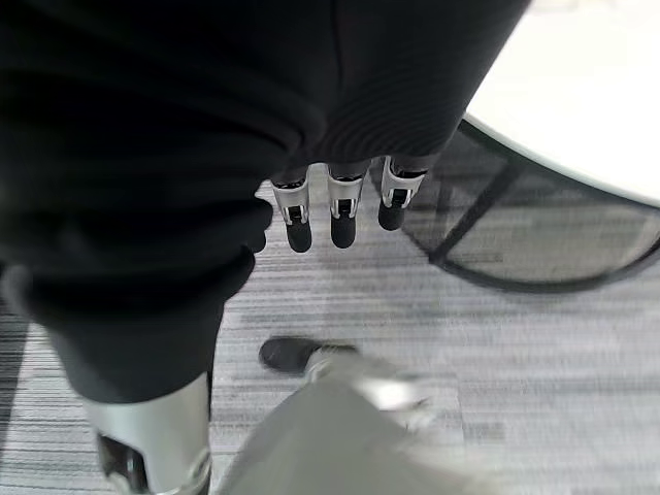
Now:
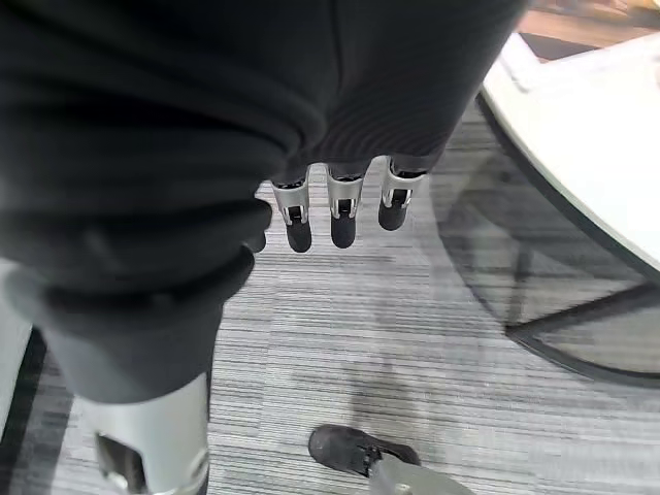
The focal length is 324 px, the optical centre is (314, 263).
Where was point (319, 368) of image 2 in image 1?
[266, 308]
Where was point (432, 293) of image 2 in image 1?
[366, 231]
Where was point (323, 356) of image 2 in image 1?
[270, 297]
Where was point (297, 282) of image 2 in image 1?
hidden
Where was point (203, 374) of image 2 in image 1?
on the gripper
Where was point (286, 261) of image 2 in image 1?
hidden
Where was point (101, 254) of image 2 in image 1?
on the gripper
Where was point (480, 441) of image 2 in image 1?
[411, 354]
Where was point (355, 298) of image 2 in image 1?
hidden
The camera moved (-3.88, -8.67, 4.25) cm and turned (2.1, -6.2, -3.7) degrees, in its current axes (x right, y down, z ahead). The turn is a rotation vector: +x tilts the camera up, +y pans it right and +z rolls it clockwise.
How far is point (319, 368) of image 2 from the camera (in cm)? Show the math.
Match in image 1: (266, 308)
Lens distortion: small
Corrected for the turn = (266, 308) rotated by (-2.1, 6.2, 3.7) degrees = (298, 318)
Parallax in y = 318 - 368 = -50 px
Pixels from centre = 318 - 263 = 55 px
Depth = (focal length × move down - pixels from centre × move ahead) / parallax = (324 × (-8.67) - 55 × 4.25) / (-50) = (-2809.08 - 233.75) / (-50) = -3042.83 / (-50) = 60.9 cm
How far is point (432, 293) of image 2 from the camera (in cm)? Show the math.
Match in image 1: (366, 231)
Lens distortion: small
Corrected for the turn = (366, 231) rotated by (-2.1, 6.2, 3.7) degrees = (404, 247)
Parallax in y = 247 - 293 = -46 px
Pixels from centre = 247 - 263 = -16 px
Depth = (focal length × move down - pixels from centre × move ahead) / parallax = (324 × (-8.67) - (-16) × 4.25) / (-46) = (-2809.08 - (-68)) / (-46) = -2741.08 / (-46) = 59.6 cm
